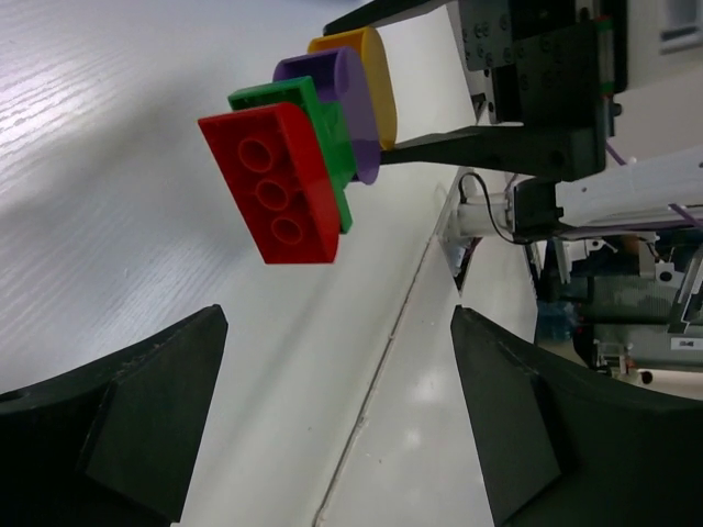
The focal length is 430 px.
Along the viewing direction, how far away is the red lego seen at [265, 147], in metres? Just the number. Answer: 0.143
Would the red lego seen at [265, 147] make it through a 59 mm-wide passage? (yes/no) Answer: Yes.
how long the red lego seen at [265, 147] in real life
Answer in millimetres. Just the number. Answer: 62
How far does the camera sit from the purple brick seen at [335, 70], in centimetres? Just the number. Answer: 17.4
